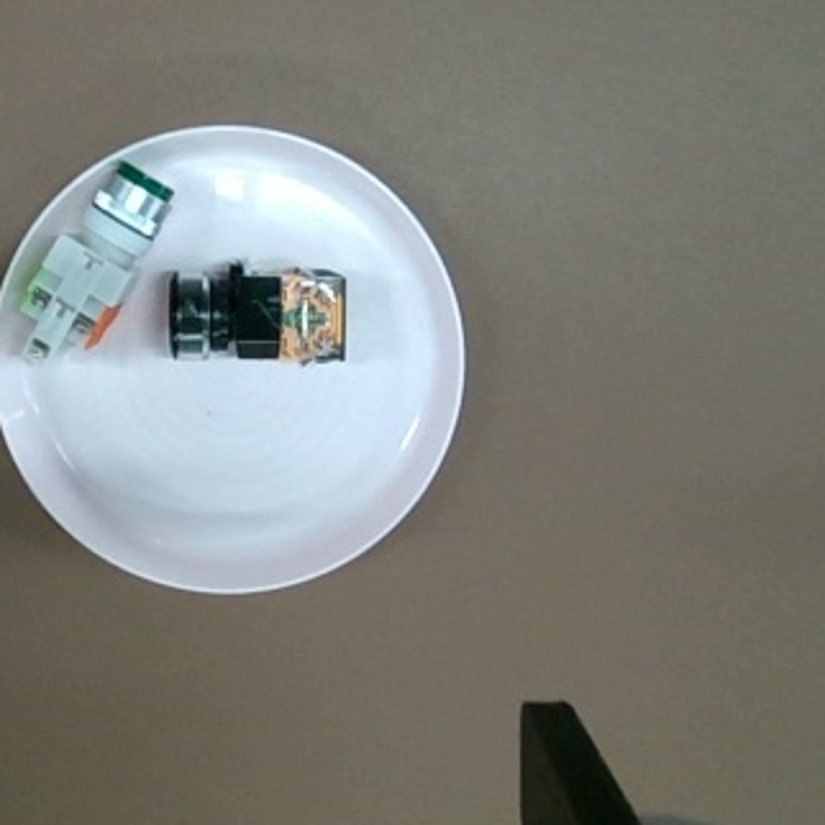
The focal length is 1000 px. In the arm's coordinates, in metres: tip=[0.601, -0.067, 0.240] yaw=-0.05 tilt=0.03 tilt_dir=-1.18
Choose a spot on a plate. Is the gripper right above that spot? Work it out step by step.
Plate: at (221, 475)
Where the gripper would land: (252, 422)
Offset right in the picture ≈ -0.014 m
Offset up in the picture ≈ -0.022 m
Picture right, in the arm's axes = (cos(yaw), sin(yaw)) = (cos(-0.05), sin(-0.05)) = (0.999, -0.050)
Picture up, in the arm's axes = (-sin(yaw), cos(yaw)) = (0.050, 0.999)
Move = offset right × picture right + offset up × picture up = -0.014 × (0.999, -0.050) + (-0.022) × (0.050, 0.999) = (-0.015, -0.021) m
New position = tip + move = (0.601, -0.067) + (-0.015, -0.021) = (0.586, -0.088) m
Distance to move = √((-0.015)² + (-0.021)²) = 0.026 m
Lined up (within 0.02 m)? 0.026 ≥ 0.02, so no
